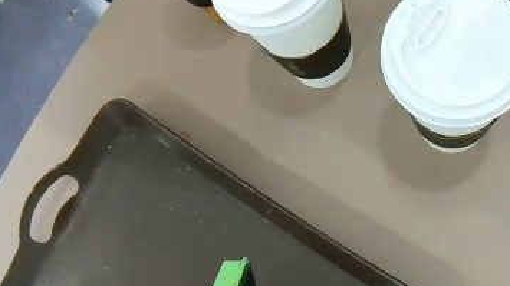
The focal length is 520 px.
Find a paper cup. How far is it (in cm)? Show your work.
Pixel: (457, 46)
Edges: (400, 3), (506, 110)
Size in pixels = √((506 − 400)² + (110 − 3)²) = 151 px
True size ≈ 8.9 cm
Depth = focal length × true size ÷ size in pixels = 520 × 8.9 ÷ 151 = 30.6 cm
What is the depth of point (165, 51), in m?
0.535
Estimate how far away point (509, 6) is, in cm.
29.2
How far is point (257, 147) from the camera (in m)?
0.480
